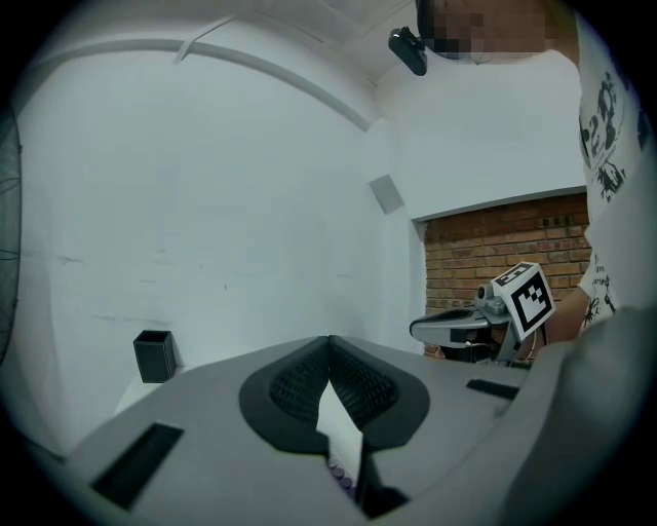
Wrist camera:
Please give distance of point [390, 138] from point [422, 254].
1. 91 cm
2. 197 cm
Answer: 1. 91 cm
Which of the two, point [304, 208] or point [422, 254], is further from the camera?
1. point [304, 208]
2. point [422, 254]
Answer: 2. point [422, 254]
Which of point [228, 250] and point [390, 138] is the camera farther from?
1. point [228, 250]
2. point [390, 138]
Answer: 2. point [390, 138]
